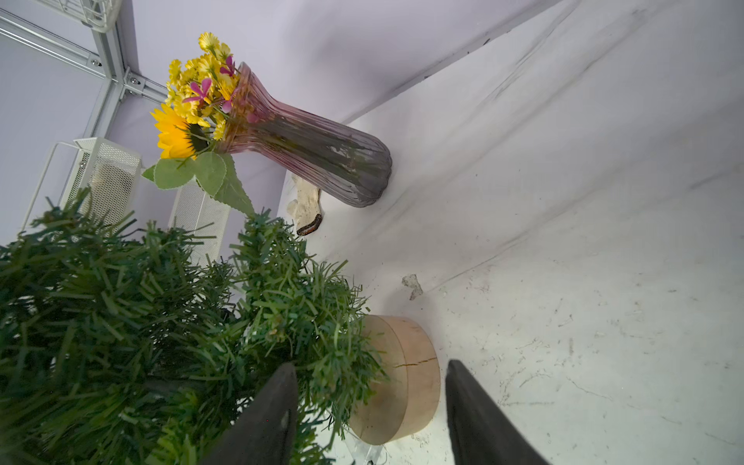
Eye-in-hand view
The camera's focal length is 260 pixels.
**If we only count the gripper's forward direction, how far is the vase at pixel [313, 153] from the fingertips?
A) 21 inches B) 11 inches C) 15 inches**
B

**Find the distance between the tree at pixel [141, 322] and the camera.
A) 6 inches B) 1 inch C) 3 inches D) 11 inches**
A

**Which way is the vase at pixel [313, 153] from the fingertips, left or right, and how far?
A) left: 3 inches B) right: 3 inches**
A

